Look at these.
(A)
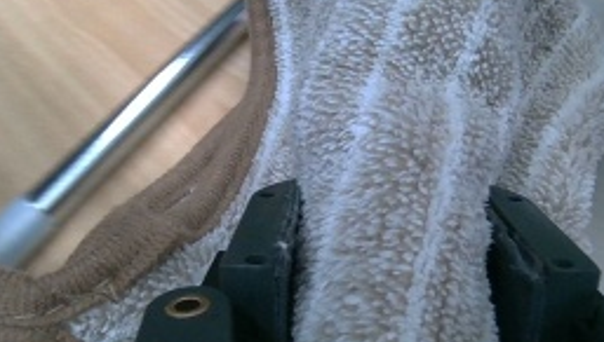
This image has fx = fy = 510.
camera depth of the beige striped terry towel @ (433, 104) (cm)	9
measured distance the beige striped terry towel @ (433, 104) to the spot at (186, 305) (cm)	6
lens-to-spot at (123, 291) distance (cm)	10
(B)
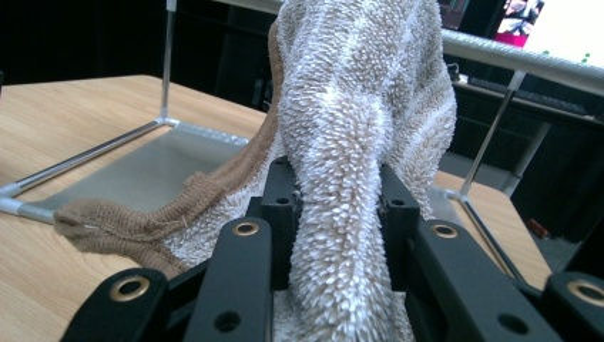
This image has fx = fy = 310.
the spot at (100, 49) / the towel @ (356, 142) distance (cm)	160
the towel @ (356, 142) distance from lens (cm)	9
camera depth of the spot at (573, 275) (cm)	6
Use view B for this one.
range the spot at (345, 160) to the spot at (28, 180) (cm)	33
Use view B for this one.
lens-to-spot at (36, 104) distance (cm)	45
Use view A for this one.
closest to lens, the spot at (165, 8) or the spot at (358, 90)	spot at (358, 90)
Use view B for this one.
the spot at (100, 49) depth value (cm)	132
